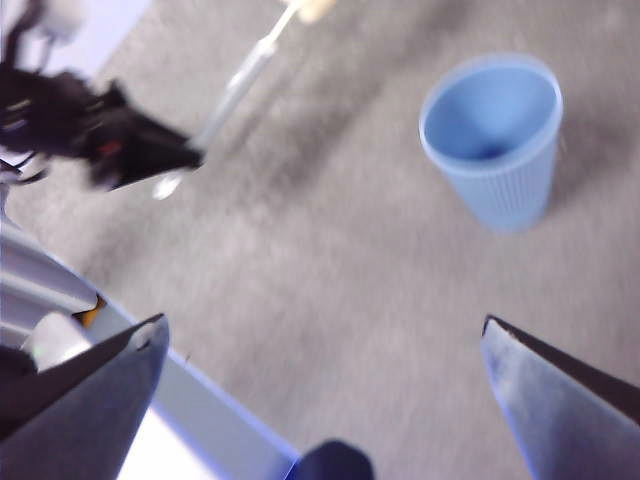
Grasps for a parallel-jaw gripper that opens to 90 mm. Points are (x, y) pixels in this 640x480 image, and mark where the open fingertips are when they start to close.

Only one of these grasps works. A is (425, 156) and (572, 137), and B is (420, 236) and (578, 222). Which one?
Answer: A

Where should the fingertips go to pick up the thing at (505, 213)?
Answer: [[426, 158], [569, 114]]

